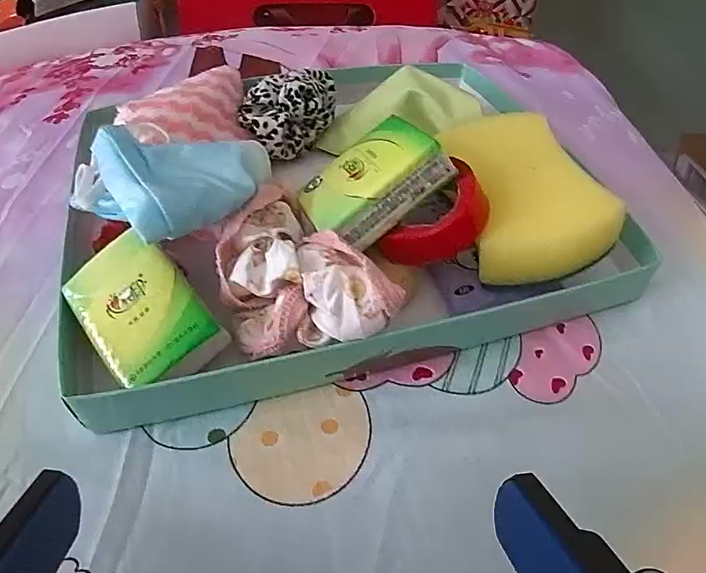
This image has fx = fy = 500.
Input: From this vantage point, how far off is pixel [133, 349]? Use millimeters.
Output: Around 176 mm.
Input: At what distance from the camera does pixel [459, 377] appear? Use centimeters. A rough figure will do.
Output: Maybe 21 cm.
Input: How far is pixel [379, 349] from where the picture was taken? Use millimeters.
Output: The camera is 195 mm from pixel [379, 349].
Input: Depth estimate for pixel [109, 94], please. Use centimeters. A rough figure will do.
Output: It's about 37 cm away.
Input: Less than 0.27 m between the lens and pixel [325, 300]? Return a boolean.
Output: True
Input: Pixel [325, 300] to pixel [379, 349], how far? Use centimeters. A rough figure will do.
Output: About 3 cm.
